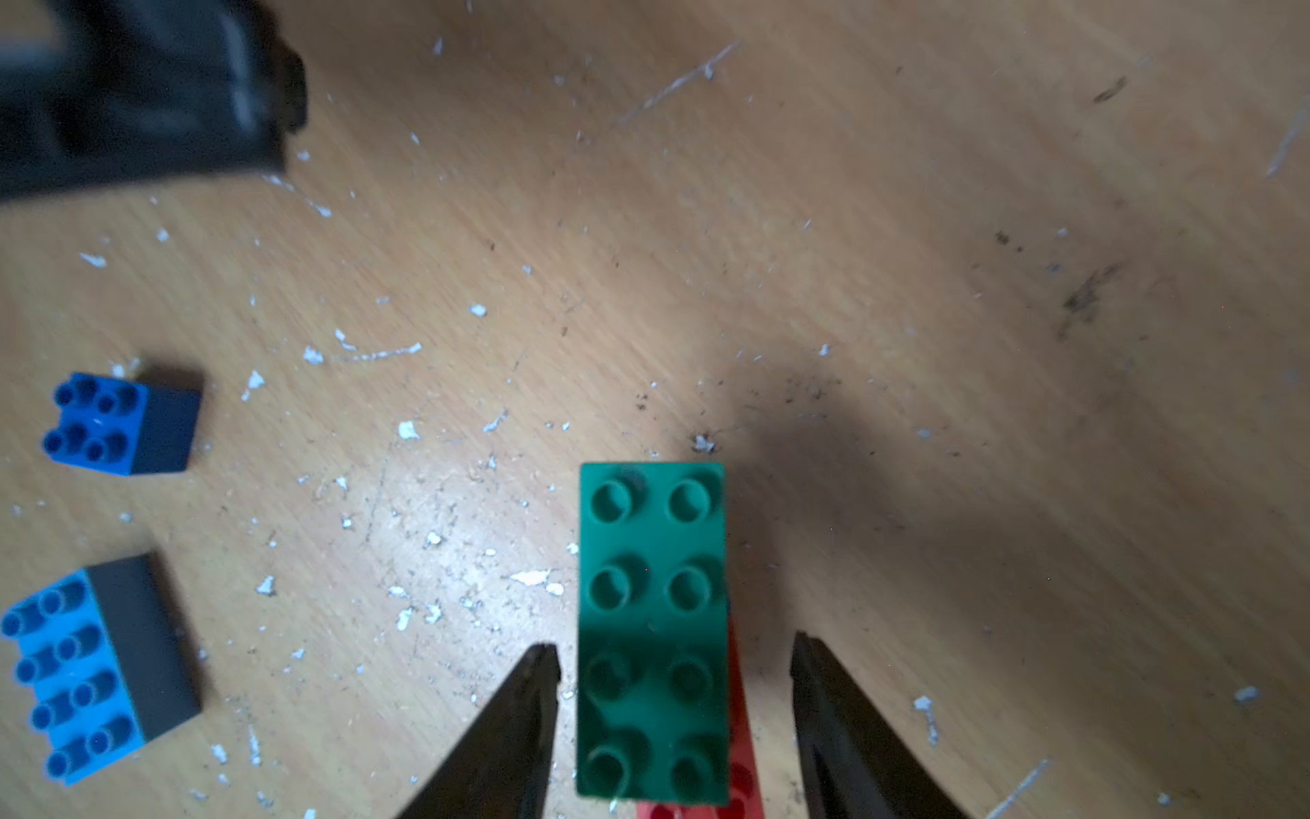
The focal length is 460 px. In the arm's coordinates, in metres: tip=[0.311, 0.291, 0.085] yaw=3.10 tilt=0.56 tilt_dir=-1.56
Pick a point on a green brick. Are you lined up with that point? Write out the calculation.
Green brick: pixel (652, 607)
Going straight down, the gripper lands at: (665, 667)
Error right in the image: about -0.003 m
Error up in the image: about 0.015 m
Image right, in the arm's axes = (cos(yaw), sin(yaw)) = (cos(3.10), sin(3.10)) = (-0.999, 0.042)
Image up, in the arm's axes = (-sin(yaw), cos(yaw)) = (-0.042, -0.999)
Move = error right * image right + error up * image up = -0.003 * (-0.999, 0.042) + 0.015 * (-0.042, -0.999) = (0.002, -0.015) m
New position = tip + move = (0.311, 0.291) + (0.002, -0.015) = (0.313, 0.276) m
Length of the move = sqrt(0.002^2 + (-0.015)^2) = 0.015 m
Lined up (within 0.02 m)? 0.015 < 0.02, so yes
